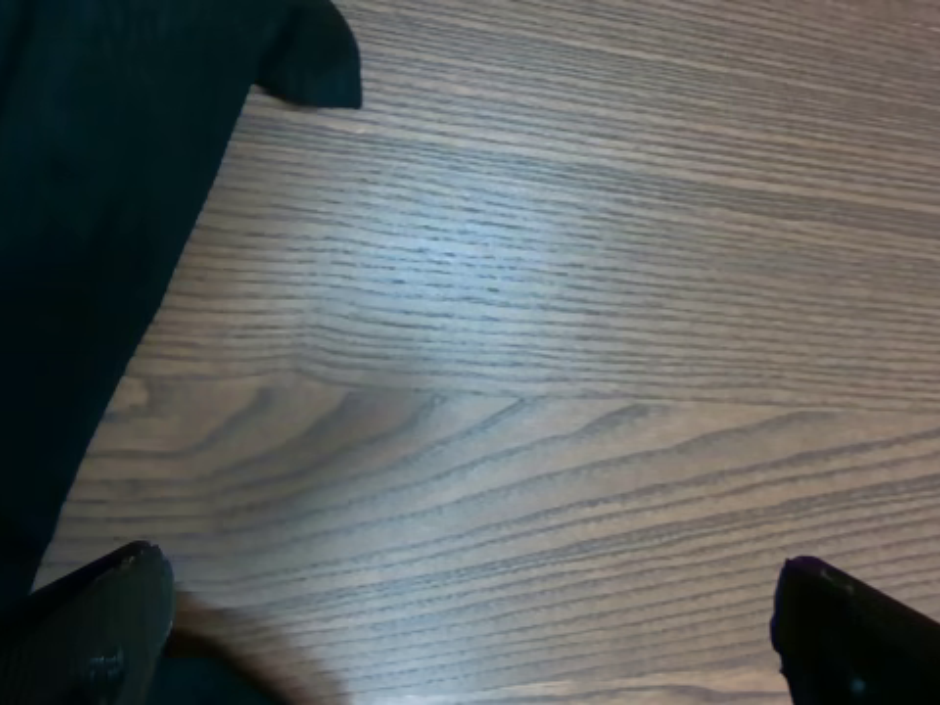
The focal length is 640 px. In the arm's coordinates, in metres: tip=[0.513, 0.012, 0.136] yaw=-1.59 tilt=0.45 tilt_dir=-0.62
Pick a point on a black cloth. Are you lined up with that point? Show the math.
Black cloth: pixel (46, 108)
Spot straight below the gripper: (369, 411)
Gap right in the image ≈ -0.095 m
Gap up in the image ≈ 0.095 m
Image right, in the arm's axes = (cos(yaw), sin(yaw)) = (cos(-1.59), sin(-1.59)) = (-0.019, -1.000)
Image up, in the arm's axes = (-sin(yaw), cos(yaw)) = (1.000, -0.019)
Move = gap right × image right + gap up × image up = -0.095 × (-0.019, -1.000) + 0.095 × (1.000, -0.019) = (0.097, 0.093) m
Goal = tip + move = (0.513, 0.012) + (0.097, 0.093) = (0.610, 0.105) m
Distance to move = √(0.097² + 0.093²) = 0.134 m
Lined up (within 0.02 m)? 0.134 ≥ 0.02, so no
